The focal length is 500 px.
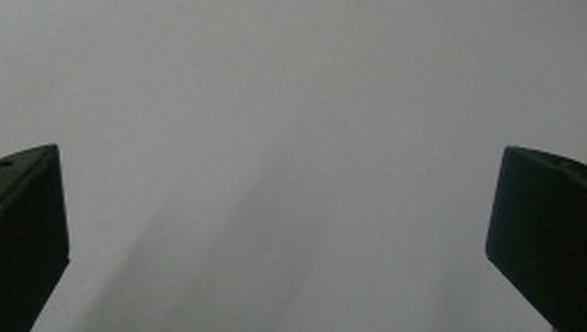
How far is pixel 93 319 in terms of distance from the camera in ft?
0.402

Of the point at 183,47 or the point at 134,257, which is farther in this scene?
the point at 183,47

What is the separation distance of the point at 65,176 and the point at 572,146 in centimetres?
18.1

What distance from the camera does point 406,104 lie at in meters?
0.188

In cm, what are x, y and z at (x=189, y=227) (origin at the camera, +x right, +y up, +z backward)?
(-3.0, -1.8, -14.2)

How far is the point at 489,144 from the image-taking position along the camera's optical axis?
0.190 m

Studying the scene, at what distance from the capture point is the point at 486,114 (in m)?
0.197

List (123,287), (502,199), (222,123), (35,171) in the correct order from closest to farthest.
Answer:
(35,171) < (502,199) < (123,287) < (222,123)

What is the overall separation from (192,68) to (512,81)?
127 mm

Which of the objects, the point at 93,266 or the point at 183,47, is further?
the point at 183,47

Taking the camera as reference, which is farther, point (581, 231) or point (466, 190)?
point (466, 190)

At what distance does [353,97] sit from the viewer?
183mm

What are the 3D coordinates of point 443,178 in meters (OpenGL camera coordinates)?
(0.049, -0.004, -0.176)

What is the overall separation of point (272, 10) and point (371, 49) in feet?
0.135

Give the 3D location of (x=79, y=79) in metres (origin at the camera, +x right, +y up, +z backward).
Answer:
(-0.070, 0.028, -0.155)

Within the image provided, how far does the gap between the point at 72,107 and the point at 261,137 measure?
0.200 feet

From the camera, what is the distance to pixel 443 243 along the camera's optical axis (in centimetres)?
16.4

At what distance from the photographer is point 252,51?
18.1 cm

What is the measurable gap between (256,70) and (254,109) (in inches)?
0.67

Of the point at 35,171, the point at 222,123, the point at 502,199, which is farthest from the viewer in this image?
the point at 222,123

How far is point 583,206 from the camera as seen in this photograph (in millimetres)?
85

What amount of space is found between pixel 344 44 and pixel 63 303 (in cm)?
13.5

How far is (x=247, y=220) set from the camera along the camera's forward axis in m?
0.148
